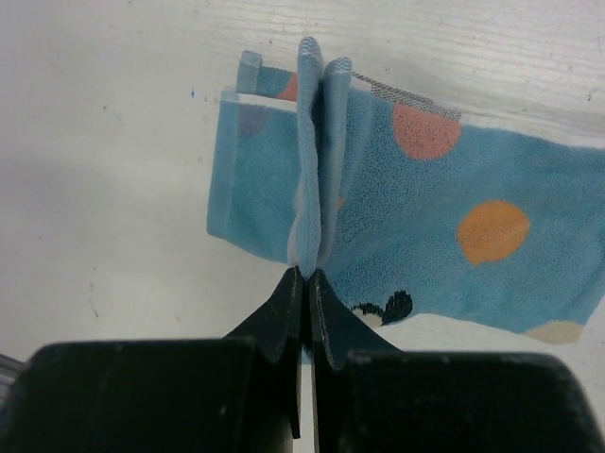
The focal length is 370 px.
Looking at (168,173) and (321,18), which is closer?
(321,18)

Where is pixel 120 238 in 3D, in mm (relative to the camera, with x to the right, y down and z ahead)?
(-168, 5, 327)

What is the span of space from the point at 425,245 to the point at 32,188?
340 millimetres

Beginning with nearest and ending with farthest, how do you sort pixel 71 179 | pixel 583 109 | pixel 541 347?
1. pixel 583 109
2. pixel 541 347
3. pixel 71 179

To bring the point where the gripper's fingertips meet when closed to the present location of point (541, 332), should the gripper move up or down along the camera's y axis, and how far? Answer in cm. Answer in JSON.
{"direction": "down", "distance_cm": 5.3}

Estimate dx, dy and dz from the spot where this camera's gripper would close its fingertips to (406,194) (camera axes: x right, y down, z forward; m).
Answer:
(0.061, -0.041, 0.083)

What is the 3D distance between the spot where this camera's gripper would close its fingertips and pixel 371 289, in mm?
110

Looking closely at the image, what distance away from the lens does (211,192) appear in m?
0.28

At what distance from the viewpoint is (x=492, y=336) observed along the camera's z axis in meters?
0.27

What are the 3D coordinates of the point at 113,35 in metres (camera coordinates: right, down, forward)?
(-0.137, -0.138, 0.257)

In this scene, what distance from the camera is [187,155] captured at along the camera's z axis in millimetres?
278

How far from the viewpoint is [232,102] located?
253 mm

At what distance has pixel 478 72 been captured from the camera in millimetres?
213

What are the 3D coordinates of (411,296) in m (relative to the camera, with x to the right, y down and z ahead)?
(0.069, 0.044, 0.254)

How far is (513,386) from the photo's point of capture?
3.1 centimetres

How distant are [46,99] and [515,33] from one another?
333 mm

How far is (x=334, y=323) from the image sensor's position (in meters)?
0.09

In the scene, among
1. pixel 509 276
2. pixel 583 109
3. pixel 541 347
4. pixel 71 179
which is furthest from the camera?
pixel 71 179

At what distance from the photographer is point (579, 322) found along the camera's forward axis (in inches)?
9.86

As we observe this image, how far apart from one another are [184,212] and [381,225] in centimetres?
15.9

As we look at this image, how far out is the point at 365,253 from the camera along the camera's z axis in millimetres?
242

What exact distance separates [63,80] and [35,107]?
0.04 metres

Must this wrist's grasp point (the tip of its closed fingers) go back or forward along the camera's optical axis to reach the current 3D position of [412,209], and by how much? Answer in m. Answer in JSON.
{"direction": "forward", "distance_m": 0.086}

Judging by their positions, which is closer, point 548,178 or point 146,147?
point 548,178

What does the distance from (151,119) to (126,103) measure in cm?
2.3

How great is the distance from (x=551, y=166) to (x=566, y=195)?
2.1cm

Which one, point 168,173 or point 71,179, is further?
point 71,179
